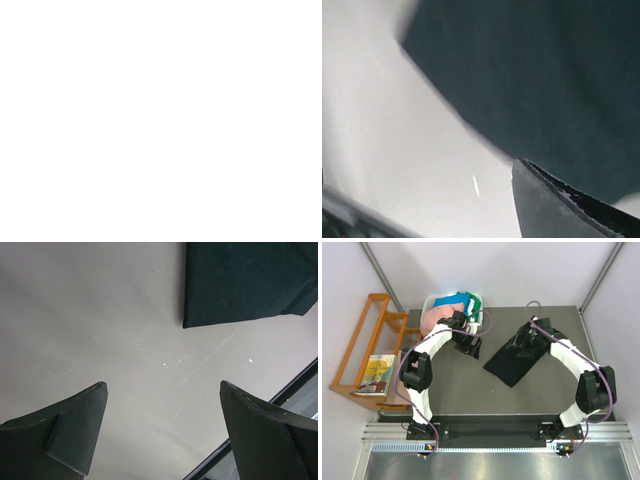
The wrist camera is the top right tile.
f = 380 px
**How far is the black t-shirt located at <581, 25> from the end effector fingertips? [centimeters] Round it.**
13

